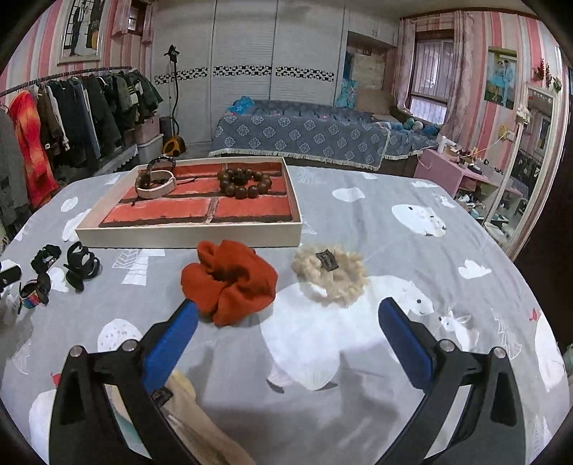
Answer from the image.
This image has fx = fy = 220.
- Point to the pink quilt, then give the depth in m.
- I can't tell, because I don't see any pink quilt.
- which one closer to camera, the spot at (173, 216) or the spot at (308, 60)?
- Of the two, the spot at (173, 216) and the spot at (308, 60), the one nearest the camera is the spot at (173, 216).
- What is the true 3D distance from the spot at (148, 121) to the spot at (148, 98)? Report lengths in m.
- As the crow flies, the spot at (148, 121) to the spot at (148, 98) is 0.46m.
